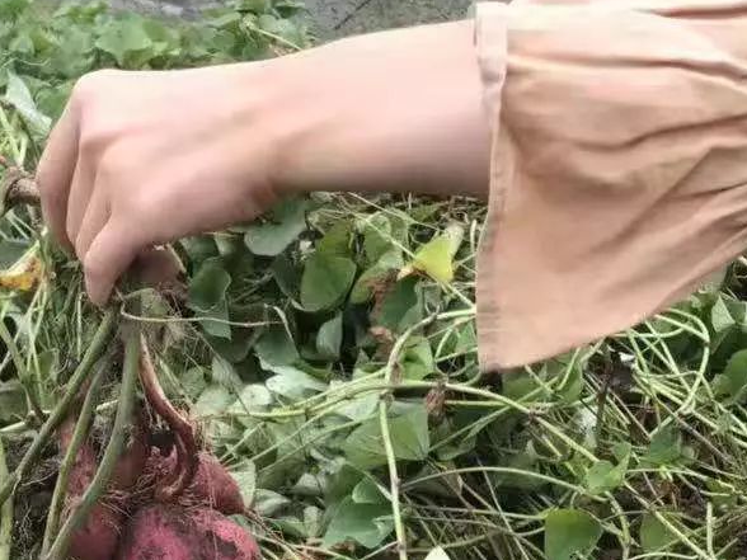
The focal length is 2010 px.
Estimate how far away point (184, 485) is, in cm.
92.3
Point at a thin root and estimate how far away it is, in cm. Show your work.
Pixel: (173, 423)
Edge pixels: (141, 339), (187, 489)
Size in pixels = sqrt((187 - 141)^2 + (489 - 339)^2) = 157 px
Physical size ≈ 6.9 cm
Distance = focal length * physical size / size in pixels = 2010 * 6.9 / 157 = 88.3 cm
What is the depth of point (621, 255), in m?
0.75
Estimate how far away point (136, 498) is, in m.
0.92
